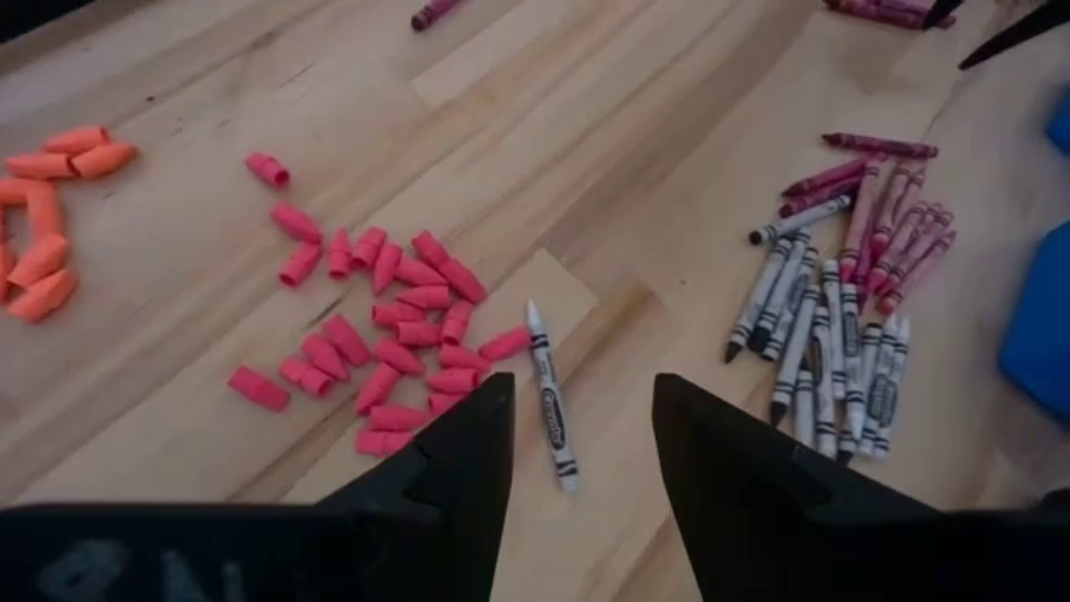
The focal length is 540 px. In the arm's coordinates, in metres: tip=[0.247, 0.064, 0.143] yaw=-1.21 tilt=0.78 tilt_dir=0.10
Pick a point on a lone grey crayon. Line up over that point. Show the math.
Lone grey crayon: at (549, 415)
Spot straight below the gripper: (478, 473)
Error right in the image ~ 0.031 m
Error up in the image ~ 0.027 m
Image right, in the arm's axes = (cos(yaw), sin(yaw)) = (cos(-1.21), sin(-1.21)) = (0.353, -0.936)
Image up, in the arm's axes = (-sin(yaw), cos(yaw)) = (0.936, 0.353)
Move = error right * image right + error up * image up = 0.031 * (0.353, -0.936) + 0.027 * (0.936, 0.353) = (0.036, -0.019) m
Goal = tip + move = (0.247, 0.064) + (0.036, -0.019) = (0.283, 0.045) m
Distance to move = sqrt(0.036**2 + (-0.019)**2) = 0.041 m
Lined up already (within 0.02 m)? 0.041 >= 0.02, so no
